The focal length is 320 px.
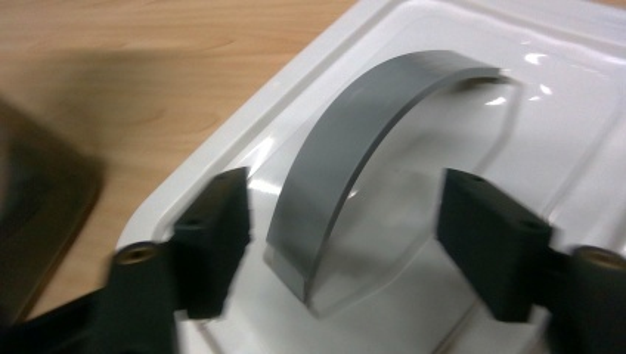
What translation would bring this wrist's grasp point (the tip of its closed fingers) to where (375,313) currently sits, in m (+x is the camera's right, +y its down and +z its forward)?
(0.014, 0.044, 0.005)

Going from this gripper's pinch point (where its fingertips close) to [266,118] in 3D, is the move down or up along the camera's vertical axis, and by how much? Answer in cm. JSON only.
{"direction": "up", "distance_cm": 3.8}

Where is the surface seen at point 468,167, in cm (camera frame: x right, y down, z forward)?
(6.4, -0.4, 13.1)

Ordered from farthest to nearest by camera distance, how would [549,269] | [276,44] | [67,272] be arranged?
[276,44] → [67,272] → [549,269]

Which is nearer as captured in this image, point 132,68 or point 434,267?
point 434,267

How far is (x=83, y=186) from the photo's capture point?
0.605 ft

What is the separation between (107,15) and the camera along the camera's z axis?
0.27 m

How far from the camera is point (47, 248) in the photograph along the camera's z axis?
0.558 ft

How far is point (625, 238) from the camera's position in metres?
0.11

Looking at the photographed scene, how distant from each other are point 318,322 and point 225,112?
123 mm

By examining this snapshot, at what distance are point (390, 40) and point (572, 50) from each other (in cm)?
8.3

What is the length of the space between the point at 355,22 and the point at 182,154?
126 mm

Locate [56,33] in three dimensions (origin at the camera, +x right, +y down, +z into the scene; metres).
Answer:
(-0.227, -0.128, 0.283)

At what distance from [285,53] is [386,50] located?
0.196 ft

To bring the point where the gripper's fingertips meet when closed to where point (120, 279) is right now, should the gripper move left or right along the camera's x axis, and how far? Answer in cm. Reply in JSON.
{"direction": "left", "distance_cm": 4.5}

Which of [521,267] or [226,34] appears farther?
[226,34]

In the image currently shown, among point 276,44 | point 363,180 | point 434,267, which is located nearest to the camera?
point 434,267

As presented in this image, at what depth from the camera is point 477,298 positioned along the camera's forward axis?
0.365 feet

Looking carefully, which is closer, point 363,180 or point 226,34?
point 363,180

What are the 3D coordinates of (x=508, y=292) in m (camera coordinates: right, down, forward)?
(0.043, 0.025, 0.069)

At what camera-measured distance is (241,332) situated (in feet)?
0.41

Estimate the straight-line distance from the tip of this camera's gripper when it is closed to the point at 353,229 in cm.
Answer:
2.8

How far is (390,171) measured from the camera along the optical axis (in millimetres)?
141

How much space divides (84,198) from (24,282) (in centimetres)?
4.9

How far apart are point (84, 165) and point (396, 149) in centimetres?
18.3

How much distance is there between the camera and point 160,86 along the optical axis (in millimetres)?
211

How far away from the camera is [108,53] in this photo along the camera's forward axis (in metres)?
0.25
